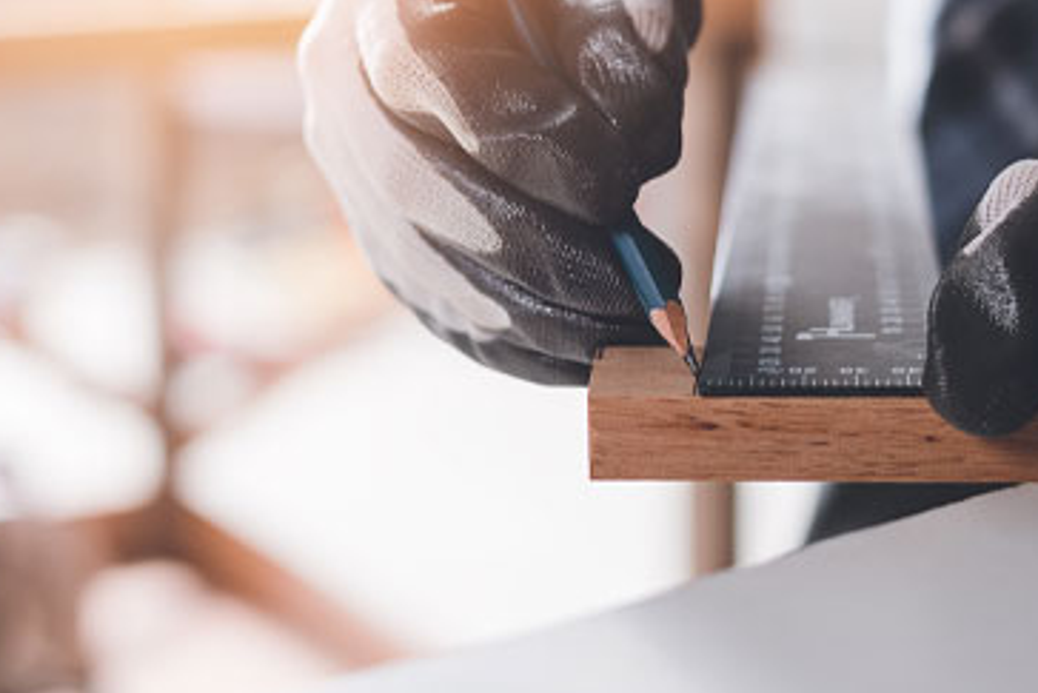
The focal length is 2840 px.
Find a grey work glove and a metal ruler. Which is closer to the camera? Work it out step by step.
Grey work glove: pixel (494, 118), depth ≈ 71.4 cm
Metal ruler: pixel (819, 246), depth ≈ 81.4 cm
Comparison: 71.4 < 81.4
Closer: grey work glove
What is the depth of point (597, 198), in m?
0.709
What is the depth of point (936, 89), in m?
1.052
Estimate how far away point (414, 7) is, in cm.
72.6
